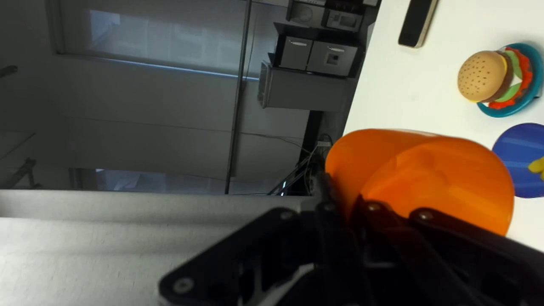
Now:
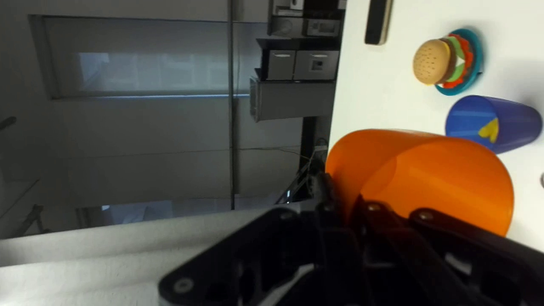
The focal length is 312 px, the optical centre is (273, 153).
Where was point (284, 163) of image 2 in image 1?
[283, 153]
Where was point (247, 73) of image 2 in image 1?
[259, 57]
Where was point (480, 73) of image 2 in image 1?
[537, 97]
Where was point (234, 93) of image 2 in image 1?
[244, 75]
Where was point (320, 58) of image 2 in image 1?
[337, 52]
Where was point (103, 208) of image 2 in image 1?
[96, 170]
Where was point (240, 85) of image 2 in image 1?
[251, 68]
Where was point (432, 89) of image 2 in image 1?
[472, 106]
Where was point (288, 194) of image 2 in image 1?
[284, 184]
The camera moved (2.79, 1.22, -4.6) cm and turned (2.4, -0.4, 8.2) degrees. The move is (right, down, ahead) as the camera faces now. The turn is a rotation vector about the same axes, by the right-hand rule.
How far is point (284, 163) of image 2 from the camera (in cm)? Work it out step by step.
In image 1: (283, 153)
Lens distortion: small
With the camera's turn undone = (283, 153) rotated by (-2.4, 0.4, -8.2) degrees = (286, 164)
Parallax in x = 286 − 284 = 2 px, too small to triangulate
Estimated depth ≈ 336.3 cm
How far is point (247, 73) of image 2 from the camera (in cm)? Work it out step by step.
In image 1: (259, 57)
Lens distortion: small
With the camera's turn undone = (259, 57) rotated by (-2.4, 0.4, -8.2) degrees = (249, 74)
Parallax in x = 249 − 247 = 2 px, too small to triangulate
Estimated depth ≈ 286.1 cm
